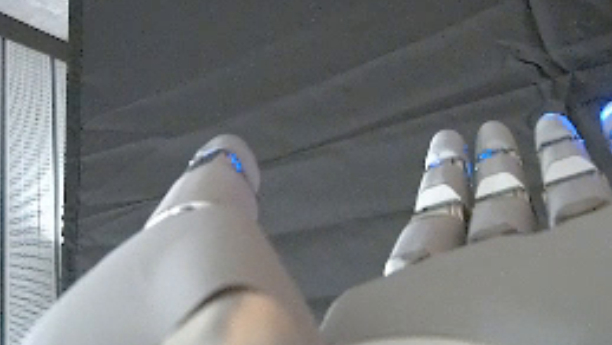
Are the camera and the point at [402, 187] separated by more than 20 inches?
yes
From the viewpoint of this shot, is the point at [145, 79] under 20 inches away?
no
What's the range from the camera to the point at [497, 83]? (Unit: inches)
24.2 inches
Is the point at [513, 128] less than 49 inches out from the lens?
yes
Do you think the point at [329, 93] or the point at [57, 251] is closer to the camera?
the point at [329, 93]
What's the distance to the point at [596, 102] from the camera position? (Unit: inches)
21.9 inches
